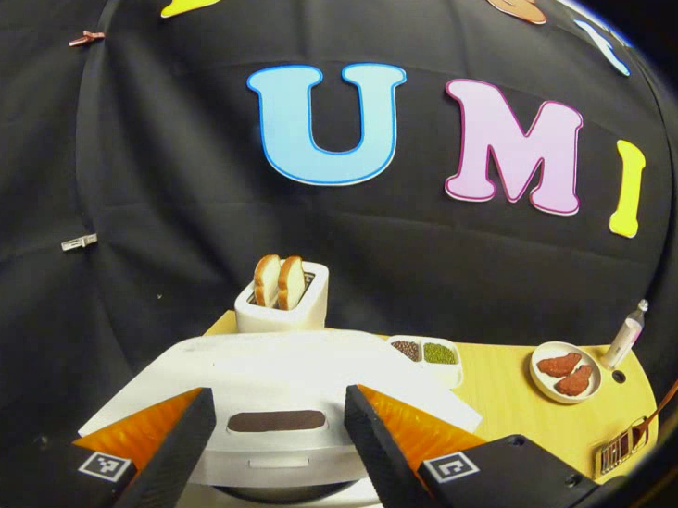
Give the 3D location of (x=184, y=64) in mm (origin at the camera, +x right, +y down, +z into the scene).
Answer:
(-324, -520, 489)

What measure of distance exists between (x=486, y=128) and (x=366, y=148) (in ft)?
0.892

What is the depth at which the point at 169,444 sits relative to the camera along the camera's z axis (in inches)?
2.89

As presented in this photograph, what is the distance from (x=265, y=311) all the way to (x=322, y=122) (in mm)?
429

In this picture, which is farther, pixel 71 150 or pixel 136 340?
pixel 136 340

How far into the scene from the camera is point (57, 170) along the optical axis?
0.476 metres

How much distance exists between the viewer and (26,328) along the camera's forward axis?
40.1 centimetres

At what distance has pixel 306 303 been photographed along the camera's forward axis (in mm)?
499

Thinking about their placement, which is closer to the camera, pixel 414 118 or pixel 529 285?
pixel 414 118

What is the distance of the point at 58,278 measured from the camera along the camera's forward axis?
511mm

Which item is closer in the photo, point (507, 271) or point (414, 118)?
point (414, 118)

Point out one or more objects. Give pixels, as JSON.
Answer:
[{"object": "white toaster", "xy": [282, 308]}, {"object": "wooden spoon", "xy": [655, 410]}, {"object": "chopstick holder", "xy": [617, 454]}, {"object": "small bottle", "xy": [626, 336]}]

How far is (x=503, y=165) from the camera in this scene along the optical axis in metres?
0.541

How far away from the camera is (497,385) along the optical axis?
0.472m

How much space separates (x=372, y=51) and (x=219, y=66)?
33.5 cm

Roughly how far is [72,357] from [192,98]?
86.6 centimetres

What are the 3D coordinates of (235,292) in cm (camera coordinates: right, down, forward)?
(-25.9, 11.2, 70.9)

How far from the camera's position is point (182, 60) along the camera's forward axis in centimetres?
48.5
